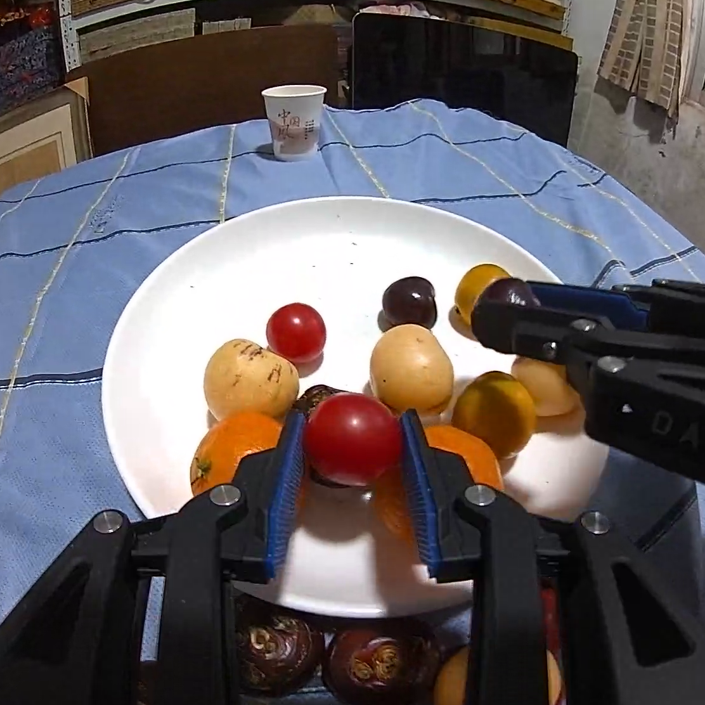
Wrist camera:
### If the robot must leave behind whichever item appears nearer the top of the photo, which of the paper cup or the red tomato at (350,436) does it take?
the red tomato

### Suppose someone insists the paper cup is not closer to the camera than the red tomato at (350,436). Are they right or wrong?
right

